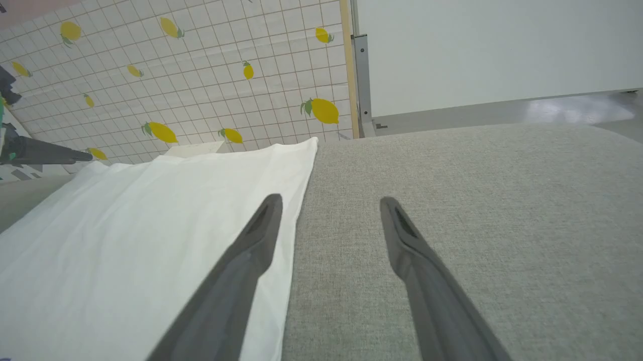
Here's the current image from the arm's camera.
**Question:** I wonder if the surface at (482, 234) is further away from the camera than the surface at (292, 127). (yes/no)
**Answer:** no

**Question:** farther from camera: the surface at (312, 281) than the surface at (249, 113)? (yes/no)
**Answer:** no

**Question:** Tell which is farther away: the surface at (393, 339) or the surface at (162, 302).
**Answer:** That would be the surface at (162, 302).

